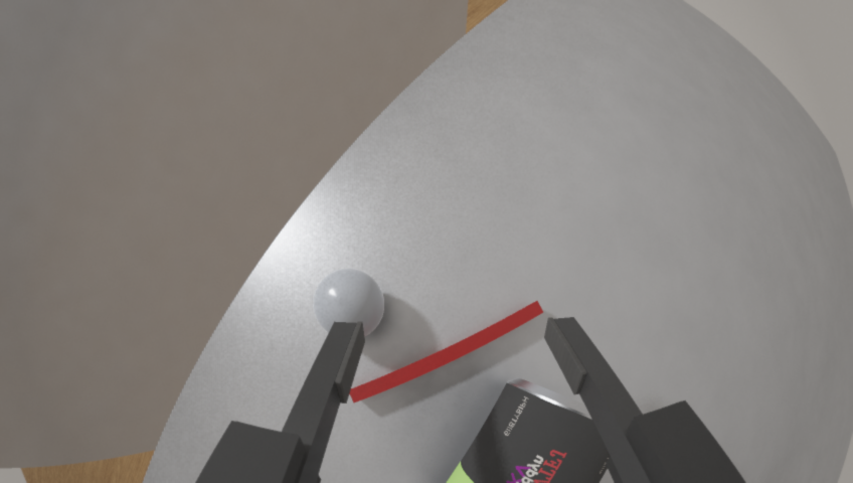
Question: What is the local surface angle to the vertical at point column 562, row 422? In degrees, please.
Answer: 65°

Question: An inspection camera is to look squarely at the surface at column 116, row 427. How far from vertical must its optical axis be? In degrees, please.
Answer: 90°

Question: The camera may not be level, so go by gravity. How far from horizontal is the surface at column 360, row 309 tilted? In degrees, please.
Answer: 37°

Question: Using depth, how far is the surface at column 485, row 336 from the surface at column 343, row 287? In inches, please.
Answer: 3.4 inches

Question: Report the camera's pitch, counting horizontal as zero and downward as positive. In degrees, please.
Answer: 70°

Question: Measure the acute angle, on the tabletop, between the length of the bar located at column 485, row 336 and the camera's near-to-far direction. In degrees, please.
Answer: 69°

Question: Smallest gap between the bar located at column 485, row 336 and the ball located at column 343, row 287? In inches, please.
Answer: 1.0 inches

